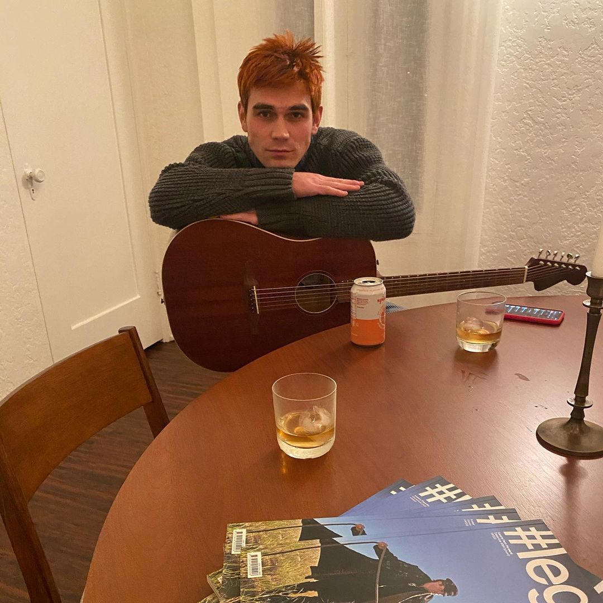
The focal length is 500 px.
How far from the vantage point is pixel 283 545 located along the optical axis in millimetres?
473

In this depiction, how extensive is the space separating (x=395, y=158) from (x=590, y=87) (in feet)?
2.50

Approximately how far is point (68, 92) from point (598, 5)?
2135 millimetres

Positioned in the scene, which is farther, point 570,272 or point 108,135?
point 108,135

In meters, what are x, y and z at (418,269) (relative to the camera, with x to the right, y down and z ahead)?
(0.53, -0.15, 2.25)

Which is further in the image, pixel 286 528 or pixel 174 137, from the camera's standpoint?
pixel 174 137

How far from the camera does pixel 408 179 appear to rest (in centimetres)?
221

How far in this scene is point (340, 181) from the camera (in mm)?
1401

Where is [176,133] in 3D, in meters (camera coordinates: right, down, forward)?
(-0.65, -0.87, 2.59)

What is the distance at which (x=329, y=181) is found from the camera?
138 cm

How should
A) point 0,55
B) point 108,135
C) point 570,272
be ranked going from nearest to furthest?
point 570,272, point 0,55, point 108,135

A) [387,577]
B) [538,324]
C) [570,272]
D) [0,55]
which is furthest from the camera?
[0,55]

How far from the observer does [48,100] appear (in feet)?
6.97

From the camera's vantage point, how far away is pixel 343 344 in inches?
39.1

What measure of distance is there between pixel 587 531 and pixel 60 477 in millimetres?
1751

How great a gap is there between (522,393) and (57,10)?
2.37 metres

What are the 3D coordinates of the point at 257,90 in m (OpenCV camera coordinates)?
(-0.12, -0.59, 1.38)

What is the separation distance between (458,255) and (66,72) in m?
1.90

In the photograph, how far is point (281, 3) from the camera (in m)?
2.18

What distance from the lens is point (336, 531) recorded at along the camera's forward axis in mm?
488

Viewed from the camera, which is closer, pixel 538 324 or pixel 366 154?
pixel 538 324

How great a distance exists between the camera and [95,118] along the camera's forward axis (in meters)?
2.38

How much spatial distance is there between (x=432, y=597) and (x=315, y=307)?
923 mm
